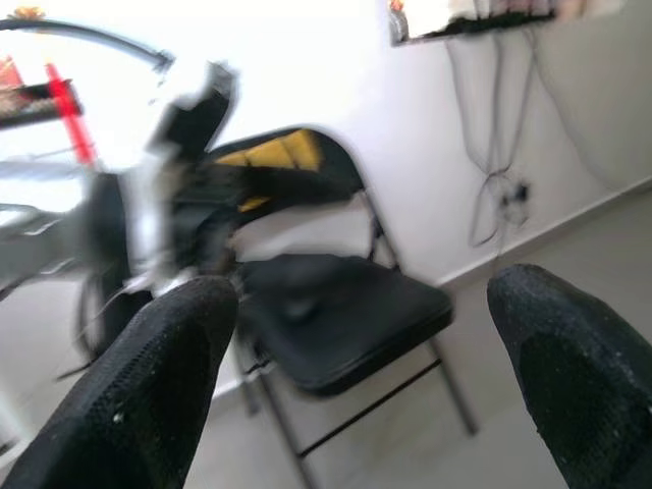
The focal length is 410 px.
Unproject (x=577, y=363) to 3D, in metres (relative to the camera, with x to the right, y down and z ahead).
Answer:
(0.042, 0.021, 0.070)

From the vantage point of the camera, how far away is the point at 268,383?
34.84 inches

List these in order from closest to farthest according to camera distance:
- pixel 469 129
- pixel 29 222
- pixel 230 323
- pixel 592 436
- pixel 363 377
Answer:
pixel 592 436 < pixel 230 323 < pixel 29 222 < pixel 363 377 < pixel 469 129

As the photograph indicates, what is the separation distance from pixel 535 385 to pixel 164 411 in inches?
2.70

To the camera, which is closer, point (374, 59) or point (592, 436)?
point (592, 436)

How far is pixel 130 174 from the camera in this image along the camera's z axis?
20.1cm

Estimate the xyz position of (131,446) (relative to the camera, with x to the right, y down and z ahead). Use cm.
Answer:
(-2.9, 3.0, 6.1)

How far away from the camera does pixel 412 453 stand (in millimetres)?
876

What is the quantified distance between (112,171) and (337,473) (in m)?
0.840

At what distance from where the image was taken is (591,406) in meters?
0.067

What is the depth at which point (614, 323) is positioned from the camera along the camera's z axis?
0.070 m

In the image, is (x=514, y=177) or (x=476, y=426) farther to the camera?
(x=514, y=177)

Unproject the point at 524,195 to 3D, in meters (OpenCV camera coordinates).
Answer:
(0.596, -0.141, 1.263)

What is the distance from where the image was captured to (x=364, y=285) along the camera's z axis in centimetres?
88.9

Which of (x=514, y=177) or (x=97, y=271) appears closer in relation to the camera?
(x=97, y=271)

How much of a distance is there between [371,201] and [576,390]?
2.894ft

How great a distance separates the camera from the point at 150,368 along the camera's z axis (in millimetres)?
65

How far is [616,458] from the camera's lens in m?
0.064

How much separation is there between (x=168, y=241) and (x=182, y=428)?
151 millimetres

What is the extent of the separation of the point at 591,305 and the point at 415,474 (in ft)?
2.945

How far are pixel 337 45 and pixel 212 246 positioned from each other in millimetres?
829

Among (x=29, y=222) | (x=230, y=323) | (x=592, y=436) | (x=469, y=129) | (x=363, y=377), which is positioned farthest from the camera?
(x=469, y=129)

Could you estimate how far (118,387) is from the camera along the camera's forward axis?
0.061 meters
